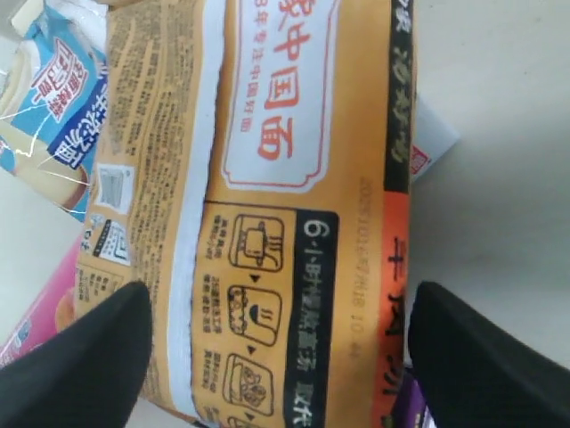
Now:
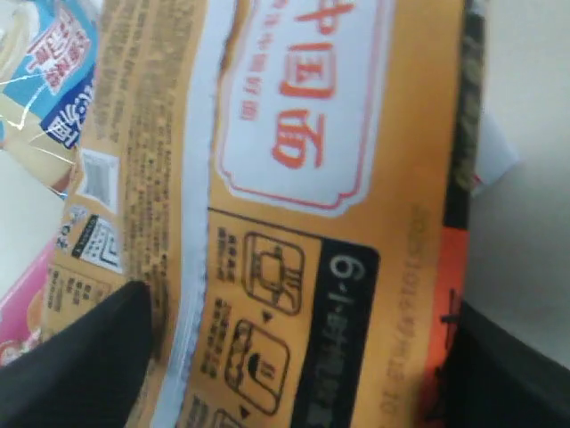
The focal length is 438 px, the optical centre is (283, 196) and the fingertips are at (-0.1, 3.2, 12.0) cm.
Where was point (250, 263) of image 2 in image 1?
[237, 240]
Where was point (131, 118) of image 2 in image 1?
[149, 136]
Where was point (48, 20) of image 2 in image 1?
[48, 55]
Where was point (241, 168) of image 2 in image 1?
[238, 166]
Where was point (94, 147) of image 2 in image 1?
[110, 161]
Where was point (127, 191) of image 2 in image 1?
[142, 193]
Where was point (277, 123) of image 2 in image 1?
[262, 129]
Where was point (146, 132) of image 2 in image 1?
[164, 147]
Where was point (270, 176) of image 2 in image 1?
[257, 169]
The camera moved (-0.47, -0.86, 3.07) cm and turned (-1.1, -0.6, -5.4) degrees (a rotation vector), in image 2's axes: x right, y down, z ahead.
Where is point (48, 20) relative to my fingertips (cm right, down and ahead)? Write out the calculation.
In image 1: (48, 55)
Lens distortion: small
Without the rotation = (48, 55) rotated by (1.1, 0.6, 5.4) degrees = (67, 25)
Disparity in x = 67 - 48 = 19 px
Pixels from centre = 67 - 283 = -216 px
Depth = (focal length · move right - pixels from centre · move ahead) / disparity = (438 · (-0.47) - (-216) · 3.07) / 19 = (-205.86 - (-663.12)) / 19 = 457.26 / 19 = 24.1 cm
Right of the camera ≈ -12.8 cm
Down from the camera ≈ -9.6 cm
From the fingertips = (right, down, depth) - fingertips = (-12.8, -9.6, 24.1) - (-0.1, 3.2, 12.0) = (-12.7, -12.8, 12.1) cm
Between the fingers? no
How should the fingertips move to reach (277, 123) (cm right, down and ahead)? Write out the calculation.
In image 1: (262, 129)
Lens distortion: small
Without the rotation = (262, 129) rotated by (1.1, 0.6, 5.4) degrees = (273, 119)
Disparity in x = 273 - 277 = -4 px, too small to triangulate
Depth ≈ 10.3 cm
Right of the camera = (x - centre x) · depth / focal length = (277 - 283) · 10.3 / 438 = -0.1 cm
Down from the camera = (y - centre y) · depth / focal length = (123 - 196) · 10.3 / 438 = -1.7 cm
From the fingertips = (right, down, depth) - fingertips = (-0.1, -1.7, 10.3) - (-0.1, 3.2, 12.0) = (0.0, -4.9, -1.7) cm
Between the fingers? no
